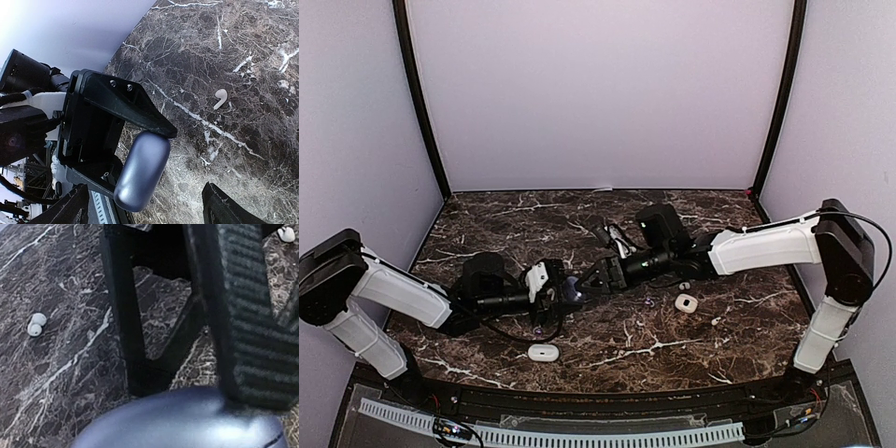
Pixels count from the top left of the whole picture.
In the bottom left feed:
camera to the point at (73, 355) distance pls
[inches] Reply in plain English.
Roughly 12.3 in.

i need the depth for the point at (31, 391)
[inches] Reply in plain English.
Around 11.5 in.

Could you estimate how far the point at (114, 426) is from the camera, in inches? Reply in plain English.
Maybe 3.2 in.

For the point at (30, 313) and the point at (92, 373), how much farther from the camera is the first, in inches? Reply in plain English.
About 3.4 in.

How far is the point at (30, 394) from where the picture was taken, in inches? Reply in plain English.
About 11.4 in from the camera.

